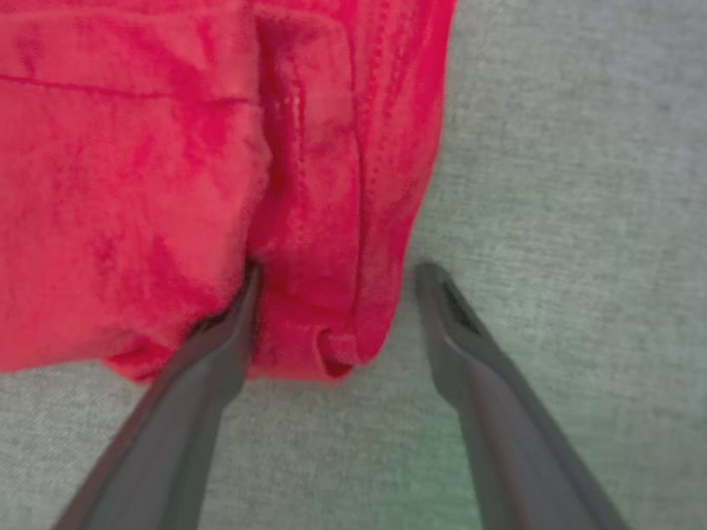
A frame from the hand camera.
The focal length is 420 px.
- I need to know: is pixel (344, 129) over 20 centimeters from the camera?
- No
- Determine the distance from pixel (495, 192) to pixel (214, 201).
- 6 centimeters
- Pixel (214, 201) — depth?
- 8 centimeters
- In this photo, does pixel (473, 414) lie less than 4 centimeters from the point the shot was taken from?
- No
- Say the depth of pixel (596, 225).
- 10 centimeters
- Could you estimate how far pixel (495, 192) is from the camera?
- 9 centimeters
